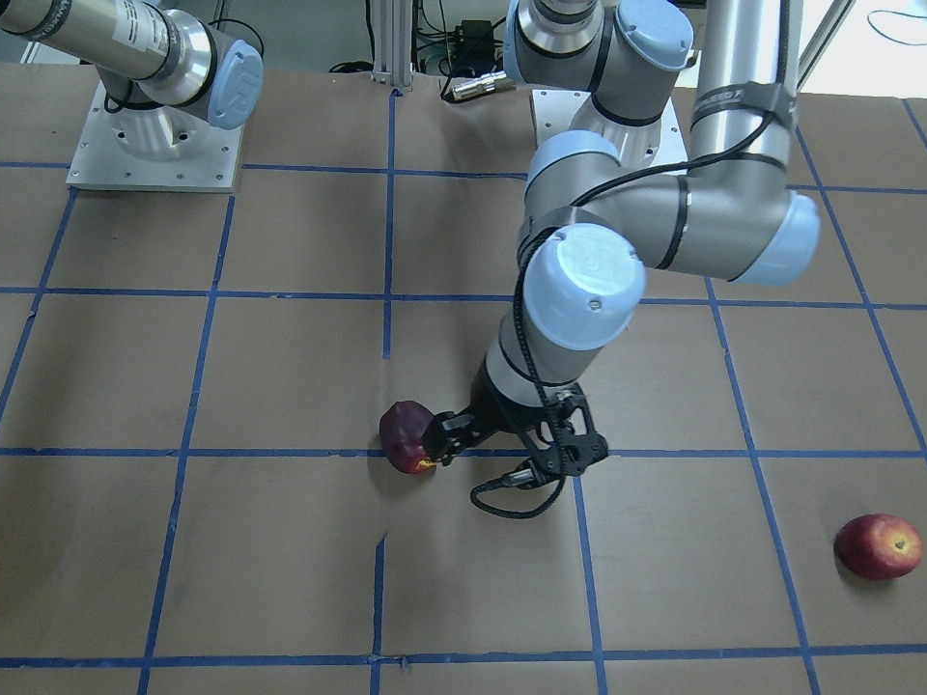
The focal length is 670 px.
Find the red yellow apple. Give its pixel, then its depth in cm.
(869, 544), 76.6 cm
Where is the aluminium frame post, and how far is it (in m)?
(393, 18), 1.088 m
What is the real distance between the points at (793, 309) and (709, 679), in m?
0.541
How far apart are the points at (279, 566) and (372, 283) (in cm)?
41.4
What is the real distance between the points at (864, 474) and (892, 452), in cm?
5.9
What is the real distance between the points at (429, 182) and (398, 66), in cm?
23.7
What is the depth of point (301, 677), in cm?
72.1
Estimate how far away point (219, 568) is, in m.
0.774
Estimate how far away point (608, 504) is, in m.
0.832
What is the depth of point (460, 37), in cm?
223.3
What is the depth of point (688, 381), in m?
0.926
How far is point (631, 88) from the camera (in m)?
0.963
